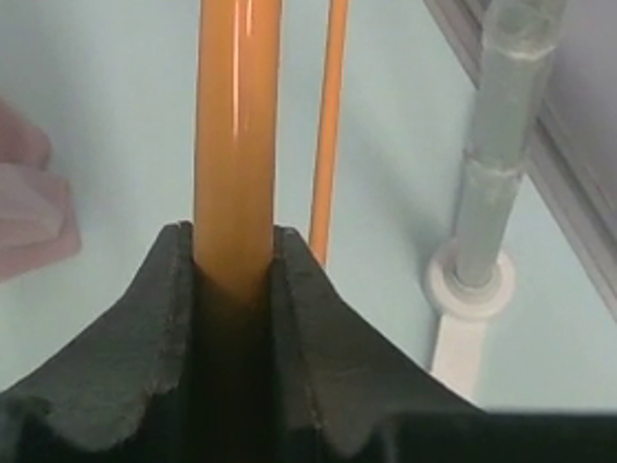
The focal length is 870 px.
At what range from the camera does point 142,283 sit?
112 millimetres

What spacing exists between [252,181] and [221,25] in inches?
0.83

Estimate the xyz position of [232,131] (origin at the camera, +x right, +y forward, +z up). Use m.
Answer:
(-0.010, 0.113, 0.013)

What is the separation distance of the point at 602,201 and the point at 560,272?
0.212 ft

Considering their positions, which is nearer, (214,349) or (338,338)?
(338,338)

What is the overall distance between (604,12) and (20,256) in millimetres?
428

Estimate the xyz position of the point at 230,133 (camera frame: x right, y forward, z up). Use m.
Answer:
(-0.010, 0.113, 0.013)

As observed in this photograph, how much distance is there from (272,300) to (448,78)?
1.853 feet

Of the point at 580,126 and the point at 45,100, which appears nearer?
the point at 580,126

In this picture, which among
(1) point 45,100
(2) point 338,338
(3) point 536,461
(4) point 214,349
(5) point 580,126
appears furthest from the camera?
(1) point 45,100

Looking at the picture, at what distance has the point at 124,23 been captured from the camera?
68.1 cm

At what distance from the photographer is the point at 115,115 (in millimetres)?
661

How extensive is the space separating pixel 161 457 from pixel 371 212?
556mm

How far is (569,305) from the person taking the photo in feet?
1.974

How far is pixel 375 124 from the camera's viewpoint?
644mm

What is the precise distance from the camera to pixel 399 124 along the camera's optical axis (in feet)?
2.108

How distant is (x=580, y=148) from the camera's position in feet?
2.078

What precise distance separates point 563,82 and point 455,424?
61.0 cm

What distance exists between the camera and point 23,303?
0.628 meters

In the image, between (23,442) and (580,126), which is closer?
(23,442)

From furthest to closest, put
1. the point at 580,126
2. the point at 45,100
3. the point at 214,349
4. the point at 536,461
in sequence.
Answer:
the point at 45,100 > the point at 580,126 > the point at 214,349 > the point at 536,461

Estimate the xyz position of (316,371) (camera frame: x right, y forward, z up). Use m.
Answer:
(0.001, 0.085, -0.013)

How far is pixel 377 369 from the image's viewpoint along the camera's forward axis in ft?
0.281
